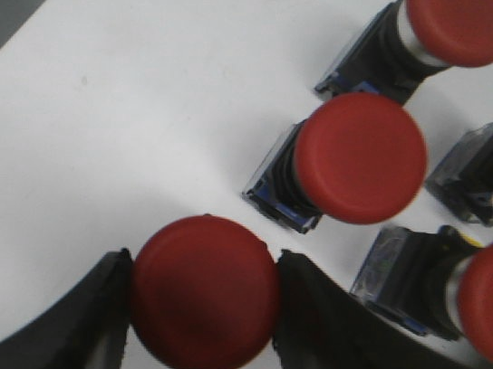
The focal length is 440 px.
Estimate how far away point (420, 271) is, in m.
0.162
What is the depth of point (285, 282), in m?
0.120
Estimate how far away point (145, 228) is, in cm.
19.3
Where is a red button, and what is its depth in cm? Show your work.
Location: (206, 293)
Edges: (131, 295), (278, 295)
Size in pixels = 278 − 131 = 147 px
Actual size ≈ 3.9 cm
Depth = focal length × actual size / size in pixels = 440 × 3.9 / 147 = 11.7 cm
